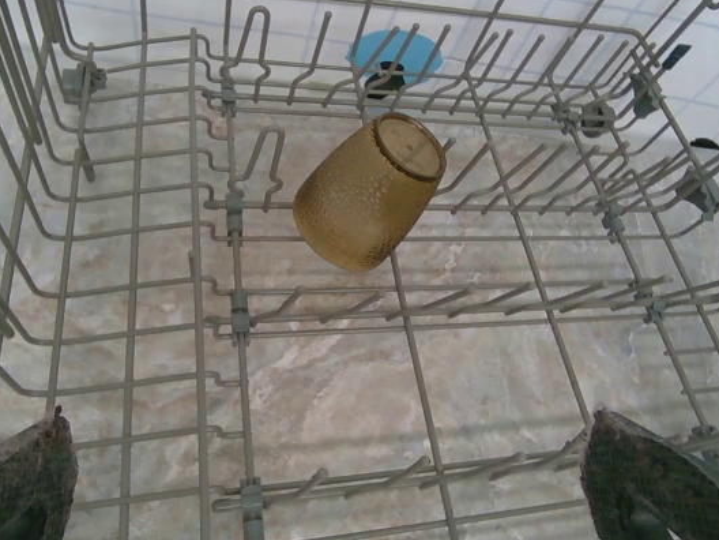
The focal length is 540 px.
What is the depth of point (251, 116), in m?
0.460
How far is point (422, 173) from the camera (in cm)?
29.7
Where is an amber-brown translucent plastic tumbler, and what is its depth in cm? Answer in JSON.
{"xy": [362, 199], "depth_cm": 30.6}
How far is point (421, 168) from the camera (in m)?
0.298
